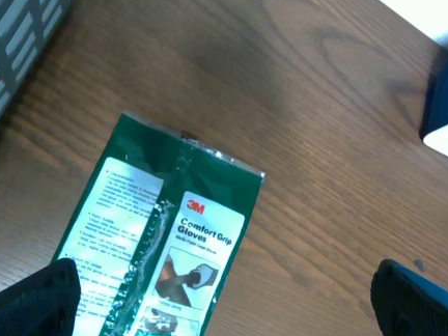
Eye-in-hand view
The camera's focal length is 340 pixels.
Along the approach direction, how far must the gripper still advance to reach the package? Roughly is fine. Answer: Approx. 15 cm
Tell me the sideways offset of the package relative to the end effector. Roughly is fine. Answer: 5 cm left
